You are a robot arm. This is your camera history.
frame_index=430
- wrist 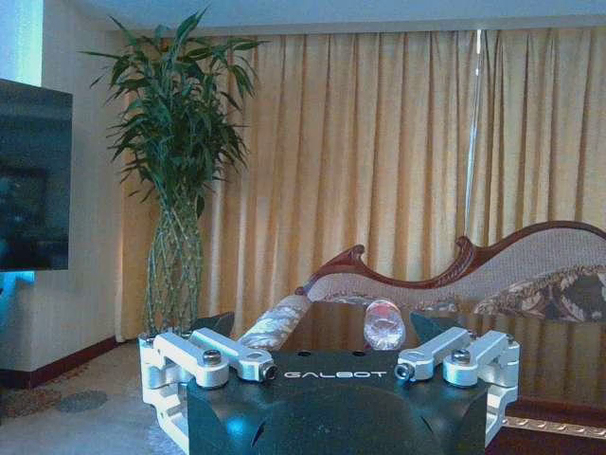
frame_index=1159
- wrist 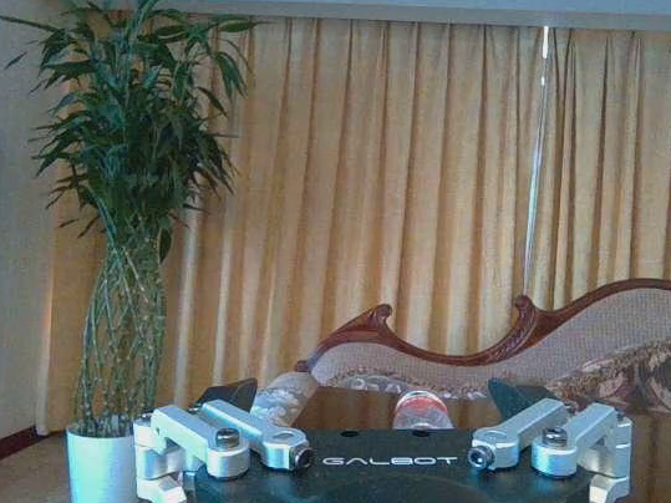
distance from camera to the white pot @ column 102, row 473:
5.9 feet
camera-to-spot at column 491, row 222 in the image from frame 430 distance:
8.1 feet
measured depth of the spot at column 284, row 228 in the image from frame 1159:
8.5 feet
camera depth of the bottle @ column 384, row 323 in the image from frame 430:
2.0 feet
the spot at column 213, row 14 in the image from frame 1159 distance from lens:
8.6 feet
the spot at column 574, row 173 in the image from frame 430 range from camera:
7.9 feet
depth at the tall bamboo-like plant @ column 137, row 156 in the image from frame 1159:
6.2 feet
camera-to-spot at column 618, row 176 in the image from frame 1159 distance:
8.1 feet
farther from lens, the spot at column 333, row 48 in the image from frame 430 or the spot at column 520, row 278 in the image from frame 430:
the spot at column 333, row 48 in the image from frame 430
